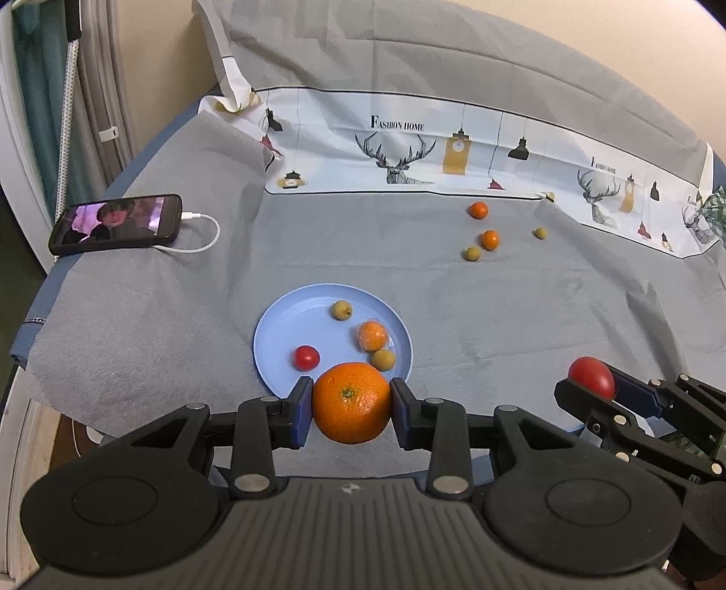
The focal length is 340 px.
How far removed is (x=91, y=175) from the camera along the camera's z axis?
0.645 metres

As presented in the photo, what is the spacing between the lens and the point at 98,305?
9.75 inches

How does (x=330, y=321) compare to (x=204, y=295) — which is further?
(x=330, y=321)

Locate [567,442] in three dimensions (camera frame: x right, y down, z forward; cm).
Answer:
(5.7, 3.7, 7.2)

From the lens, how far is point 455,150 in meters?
0.729

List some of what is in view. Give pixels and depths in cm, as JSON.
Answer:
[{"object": "round blue plate", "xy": [272, 335], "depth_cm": 42.2}]

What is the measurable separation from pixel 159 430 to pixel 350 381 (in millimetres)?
77

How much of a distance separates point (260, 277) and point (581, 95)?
899 millimetres

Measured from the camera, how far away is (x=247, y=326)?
1.362 feet

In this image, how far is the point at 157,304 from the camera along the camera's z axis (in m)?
0.288

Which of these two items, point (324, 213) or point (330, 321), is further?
point (324, 213)

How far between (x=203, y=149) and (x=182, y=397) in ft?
1.177

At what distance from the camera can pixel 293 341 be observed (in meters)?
0.428

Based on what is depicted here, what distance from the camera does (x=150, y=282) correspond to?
0.956 ft

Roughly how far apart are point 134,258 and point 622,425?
40.6cm

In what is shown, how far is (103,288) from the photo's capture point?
0.258 metres

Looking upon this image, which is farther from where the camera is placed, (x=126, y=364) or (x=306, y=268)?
(x=306, y=268)

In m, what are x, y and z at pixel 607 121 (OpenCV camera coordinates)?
(0.711, -0.514, 0.643)
